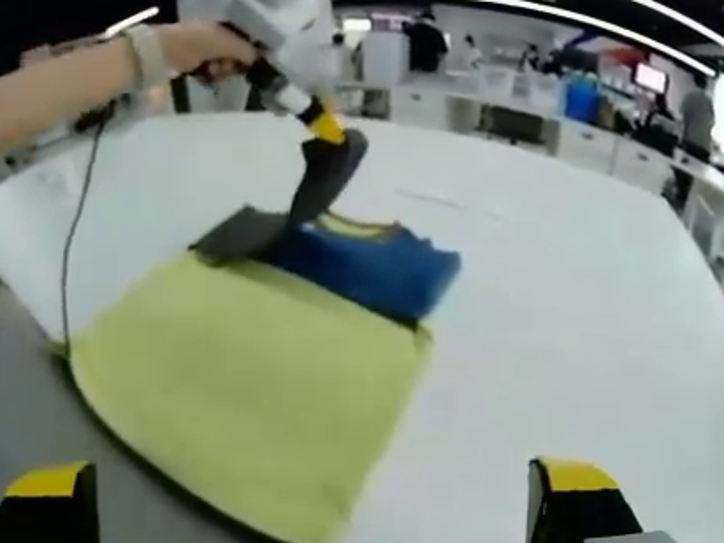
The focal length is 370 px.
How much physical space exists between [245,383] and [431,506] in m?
0.191

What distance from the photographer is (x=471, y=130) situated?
309.9cm

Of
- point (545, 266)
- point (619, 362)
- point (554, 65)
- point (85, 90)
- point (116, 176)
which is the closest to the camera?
point (85, 90)

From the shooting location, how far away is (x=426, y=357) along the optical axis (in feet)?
1.140

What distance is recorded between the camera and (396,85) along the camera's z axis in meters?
2.399

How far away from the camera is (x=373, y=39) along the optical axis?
2280 millimetres

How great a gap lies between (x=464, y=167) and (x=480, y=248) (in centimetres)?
39.0

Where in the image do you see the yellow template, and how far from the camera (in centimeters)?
(255,392), 30.3 centimeters

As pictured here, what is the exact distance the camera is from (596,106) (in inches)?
74.99

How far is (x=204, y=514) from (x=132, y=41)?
1.228 feet

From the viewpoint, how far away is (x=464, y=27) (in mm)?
5506

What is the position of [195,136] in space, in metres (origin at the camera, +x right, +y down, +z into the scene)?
(-0.560, -0.486, 1.149)

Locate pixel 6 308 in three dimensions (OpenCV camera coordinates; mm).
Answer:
(-540, 42, 375)

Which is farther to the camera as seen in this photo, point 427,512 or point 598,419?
point 598,419

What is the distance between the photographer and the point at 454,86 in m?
2.516

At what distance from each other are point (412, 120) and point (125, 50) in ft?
8.000

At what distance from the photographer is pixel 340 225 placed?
56.2 centimetres

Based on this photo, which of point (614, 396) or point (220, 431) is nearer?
point (220, 431)
